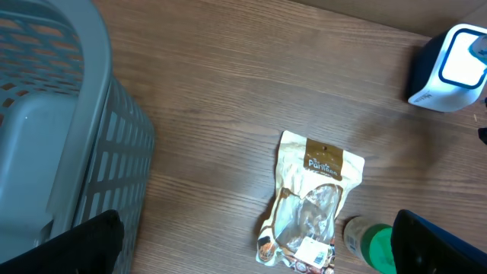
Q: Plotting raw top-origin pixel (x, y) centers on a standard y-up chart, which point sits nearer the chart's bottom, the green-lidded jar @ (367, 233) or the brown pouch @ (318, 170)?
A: The brown pouch.
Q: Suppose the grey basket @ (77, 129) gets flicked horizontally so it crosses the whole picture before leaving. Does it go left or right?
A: Right.
